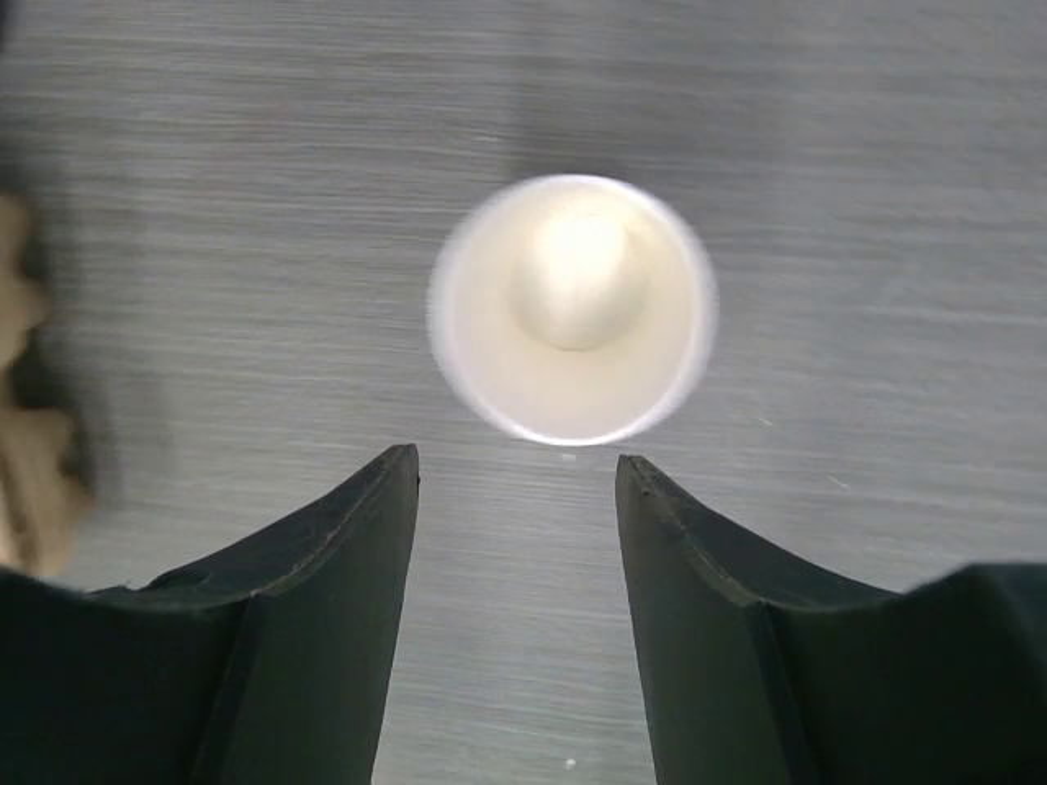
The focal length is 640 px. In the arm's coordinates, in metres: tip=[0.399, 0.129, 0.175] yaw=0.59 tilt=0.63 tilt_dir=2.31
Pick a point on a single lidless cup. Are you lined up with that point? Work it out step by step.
Single lidless cup: at (573, 311)
Spot straight below the gripper: (554, 354)
Offset right in the picture: about 0.007 m
Offset up in the picture: about 0.018 m
Picture right, in the arm's axes = (cos(yaw), sin(yaw)) = (cos(0.59), sin(0.59)) = (0.831, 0.556)
Picture up, in the arm's axes = (-sin(yaw), cos(yaw)) = (-0.556, 0.831)
Move = offset right * picture right + offset up * picture up = 0.007 * (0.831, 0.556) + 0.018 * (-0.556, 0.831) = (-0.004, 0.019) m
Target = tip + move = (0.399, 0.129) + (-0.004, 0.019) = (0.395, 0.148) m
Length of the move = sqrt((-0.004)^2 + 0.019^2) = 0.019 m
Lined up (within 0.02 m)? 0.019 < 0.02, so yes
